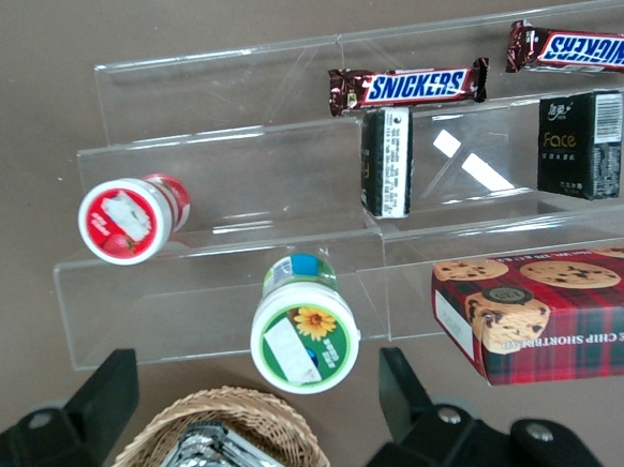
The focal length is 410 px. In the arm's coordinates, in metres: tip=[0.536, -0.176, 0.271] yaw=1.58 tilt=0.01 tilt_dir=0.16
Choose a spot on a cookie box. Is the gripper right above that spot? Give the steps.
Cookie box: pixel (532, 317)
Where the gripper would land: (267, 300)
Gap right in the image: about 0.132 m
Gap up in the image: about -0.009 m
Image right, in the arm's axes = (cos(yaw), sin(yaw)) = (cos(1.58), sin(1.58)) = (-0.009, 1.000)
Image up, in the arm's axes = (-sin(yaw), cos(yaw)) = (-1.000, -0.009)
Move = gap right * image right + gap up * image up = 0.132 * (-0.009, 1.000) + (-0.009) * (-1.000, -0.009) = (0.008, 0.132) m
Goal = tip + move = (0.536, -0.176) + (0.008, 0.132) = (0.544, -0.044) m
Length of the move = sqrt(0.008^2 + 0.132^2) = 0.132 m
Lined up (within 0.02 m)? 0.132 >= 0.02, so no
